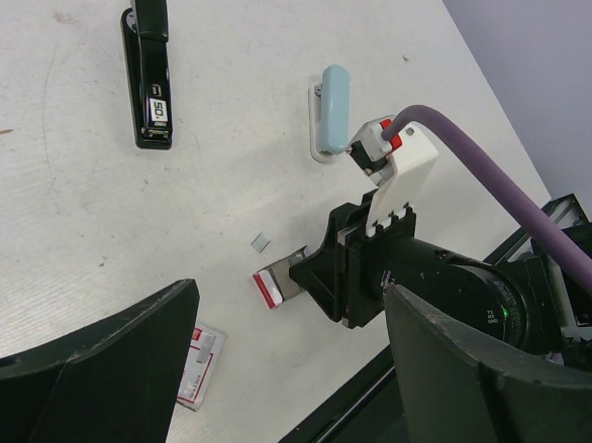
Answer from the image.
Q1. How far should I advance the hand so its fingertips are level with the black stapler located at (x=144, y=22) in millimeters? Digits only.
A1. 282

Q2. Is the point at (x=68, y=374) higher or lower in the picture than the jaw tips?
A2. lower

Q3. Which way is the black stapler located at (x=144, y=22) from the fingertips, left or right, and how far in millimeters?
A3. left by 136

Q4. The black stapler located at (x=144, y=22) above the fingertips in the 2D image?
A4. yes

